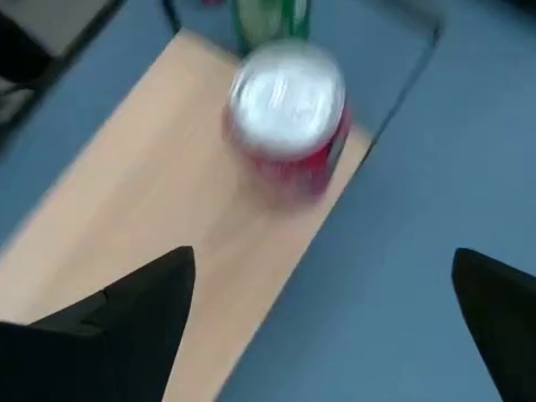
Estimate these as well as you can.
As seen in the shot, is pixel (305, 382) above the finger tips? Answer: no
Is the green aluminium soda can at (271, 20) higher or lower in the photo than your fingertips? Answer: higher
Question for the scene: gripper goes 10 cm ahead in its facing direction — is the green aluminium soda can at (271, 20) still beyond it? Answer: yes
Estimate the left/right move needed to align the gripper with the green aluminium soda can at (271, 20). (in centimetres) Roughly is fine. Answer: left: 3 cm
